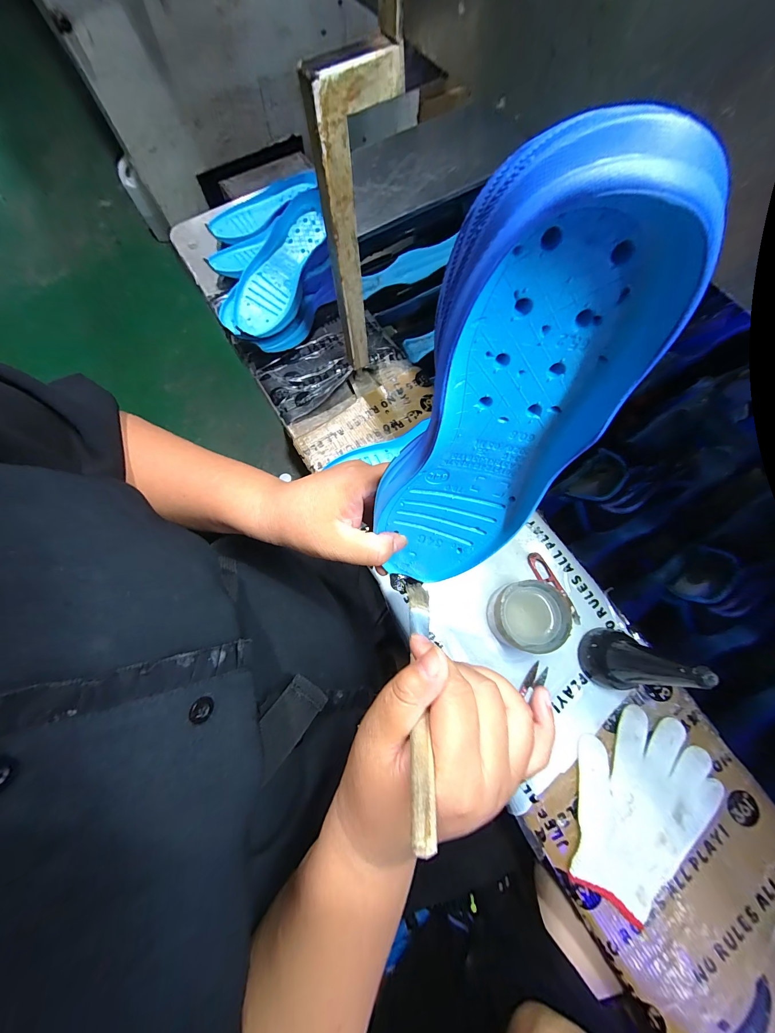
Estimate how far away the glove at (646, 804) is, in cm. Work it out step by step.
Opposite edges: (681, 723), (575, 883)
Real size across the line of sight: about 21.9 cm
Apparent size = sqrt((681 - 575)^2 + (883 - 723)^2) = 192 px
Focal length: about 330 px
Depth = focal length * real size / apparent size = 330 * 21.9 / 192 = 37.6 cm
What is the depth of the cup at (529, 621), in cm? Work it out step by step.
Opposite edges: (486, 617), (573, 617)
Real size across the line of sight: about 10.7 cm
Apparent size = 573 - 486 = 87 px
Depth = focal length * real size / apparent size = 330 * 10.7 / 87 = 40.6 cm
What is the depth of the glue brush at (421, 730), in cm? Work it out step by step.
Opposite edges: (417, 582), (424, 859)
Real size across the line of sight: about 16.5 cm
Apparent size = sqrt((424 - 417)^2 + (859 - 582)^2) = 277 px
Depth = focal length * real size / apparent size = 330 * 16.5 / 277 = 19.7 cm
